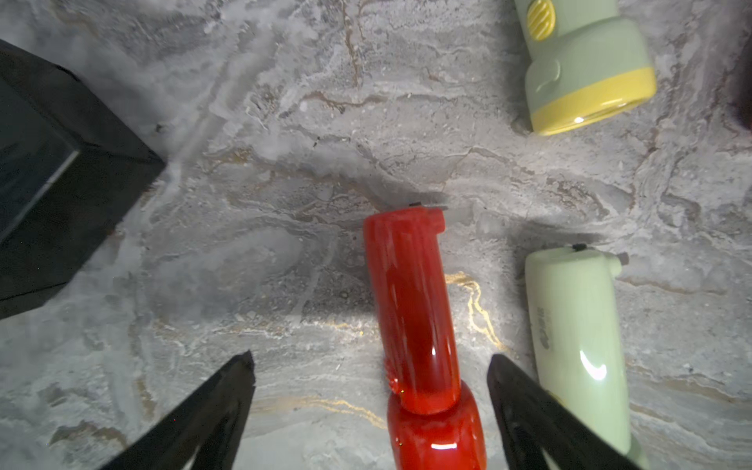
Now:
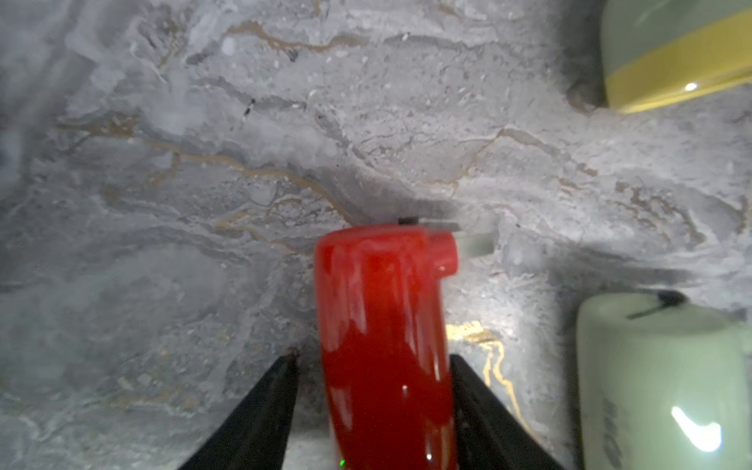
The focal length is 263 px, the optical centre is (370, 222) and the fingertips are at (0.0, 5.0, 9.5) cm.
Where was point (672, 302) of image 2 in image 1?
[579, 249]
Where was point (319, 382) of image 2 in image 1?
[362, 313]
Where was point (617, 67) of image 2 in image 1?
[534, 110]
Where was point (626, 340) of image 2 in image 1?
[546, 266]
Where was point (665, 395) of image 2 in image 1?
[567, 295]
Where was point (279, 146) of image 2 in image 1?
[334, 164]
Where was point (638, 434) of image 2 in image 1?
[555, 321]
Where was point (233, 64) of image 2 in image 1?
[306, 117]
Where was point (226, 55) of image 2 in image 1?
[302, 112]
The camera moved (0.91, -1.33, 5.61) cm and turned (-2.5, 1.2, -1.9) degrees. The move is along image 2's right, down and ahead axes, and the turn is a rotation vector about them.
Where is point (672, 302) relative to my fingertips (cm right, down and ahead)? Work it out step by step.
In image 1: (579, 249)
Lens distortion: small
Corrected for the turn = (579, 249) rotated by (2.5, -1.2, 1.9) degrees = (569, 244)
Shift in x = 569 - 672 = -103 px
Pixels from centre = 569 - 370 = 199 px
Depth = (focal length * move right - pixels from centre * move ahead) / shift = (263 * 0.91 - 199 * 5.61) / (-103) = (239.33 - 1116.39) / (-103) = -877.06 / (-103) = 8.5 cm
Right of the camera = (x - centre x) * depth / focal length = (672 - 370) * 8.5 / 263 = 9.8 cm
Down from the camera = (y - centre y) * depth / focal length = (302 - 222) * 8.5 / 263 = 2.6 cm
Offset = (right, down, depth) - fingertips = (9.8, 2.6, 8.5) - (0.0, 5.0, 9.5) = (9.8, -2.4, -1.0) cm
Would closing now pinch that exact spot? no
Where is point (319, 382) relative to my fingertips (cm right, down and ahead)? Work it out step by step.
In image 1: (362, 313)
Lens distortion: small
Corrected for the turn = (362, 313) rotated by (2.5, -1.2, 1.9) degrees = (354, 300)
Shift in y = 300 - 382 = -82 px
Pixels from centre = 300 - 222 = 78 px
Depth = (focal length * move down - pixels from centre * move ahead) / shift = (263 * (-1.33) - 78 * 5.61) / (-82) = (-349.79 - 437.58) / (-82) = -787.37 / (-82) = 9.6 cm
Right of the camera ≈ -1.9 cm
Down from the camera ≈ 5.5 cm
Offset = (right, down, depth) - fingertips = (-1.9, 5.5, 9.6) - (0.0, 5.0, 9.5) = (-1.9, 0.5, 0.1) cm
Would closing now pinch that exact spot? yes
